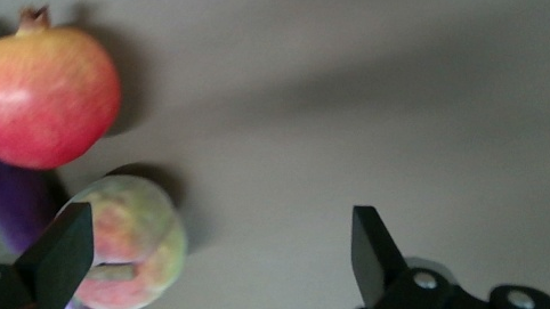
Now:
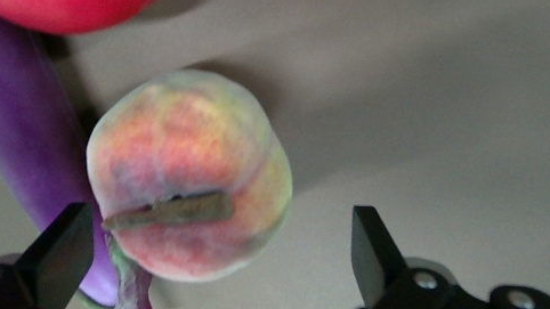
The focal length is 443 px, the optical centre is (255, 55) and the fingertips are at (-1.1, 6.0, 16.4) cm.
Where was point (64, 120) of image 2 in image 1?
[41, 201]
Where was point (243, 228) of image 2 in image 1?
[142, 285]
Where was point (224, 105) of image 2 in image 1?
[134, 210]
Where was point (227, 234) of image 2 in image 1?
[132, 288]
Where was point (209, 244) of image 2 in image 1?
[121, 293]
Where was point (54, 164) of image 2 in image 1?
[33, 230]
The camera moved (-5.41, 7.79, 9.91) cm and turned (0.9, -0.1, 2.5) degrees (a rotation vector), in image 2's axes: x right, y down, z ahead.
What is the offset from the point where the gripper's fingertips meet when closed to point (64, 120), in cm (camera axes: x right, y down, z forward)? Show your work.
In image 1: (41, 201)
Lens distortion: small
Without the rotation = (41, 201) rotated by (-0.9, 0.1, -2.5) degrees = (48, 218)
Disparity in y = 218 - 120 = 98 px
Pixels from centre = 218 - 55 = 163 px
Depth = (focal length * move down - pixels from centre * move ahead) / disparity = (443 * 7.79 - 163 * 9.91) / 98 = (3450.97 - 1615.33) / 98 = 1835.64 / 98 = 18.7 cm
Right of the camera = (x - centre x) * depth / focal length = (64 - 255) * 18.7 / 443 = -8.1 cm
Down from the camera = (y - centre y) * depth / focal length = (120 - 55) * 18.7 / 443 = 2.7 cm
Offset = (right, down, depth) - fingertips = (-8.1, 2.7, 18.7) - (-1.1, 6.0, 16.4) = (-7.0, -3.3, 2.3) cm
Would closing now pinch that exact spot? no
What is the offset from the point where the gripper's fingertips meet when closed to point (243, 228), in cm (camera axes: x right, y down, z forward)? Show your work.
In image 1: (142, 285)
Lens distortion: small
Without the rotation = (142, 285) rotated by (-0.9, 0.1, -2.5) degrees = (152, 299)
Disparity in x = 152 - 243 = -91 px
Pixels from centre = 152 - 255 = -103 px
Depth = (focal length * move right - pixels from centre * move ahead) / disparity = (443 * (-5.41) - (-103) * 9.91) / (-91) = (-2396.63 - (-1020.73)) / (-91) = -1375.9 / (-91) = 15.1 cm
Right of the camera = (x - centre x) * depth / focal length = (243 - 255) * 15.1 / 443 = -0.4 cm
Down from the camera = (y - centre y) * depth / focal length = (228 - 55) * 15.1 / 443 = 5.9 cm
Offset = (right, down, depth) - fingertips = (-0.4, 5.9, 15.1) - (-1.1, 6.0, 16.4) = (0.7, -0.1, -1.3) cm
Would closing now pinch that exact spot? yes
